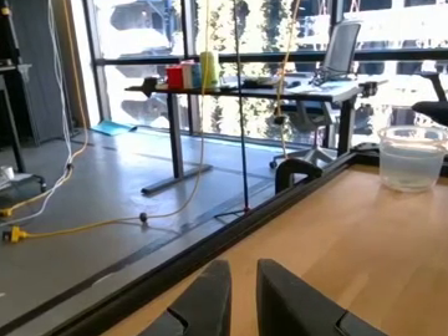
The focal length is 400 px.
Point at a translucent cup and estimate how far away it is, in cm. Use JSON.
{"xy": [411, 144], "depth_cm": 60.1}
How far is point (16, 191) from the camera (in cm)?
293.6
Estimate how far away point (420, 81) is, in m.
2.68
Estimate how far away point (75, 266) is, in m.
2.08
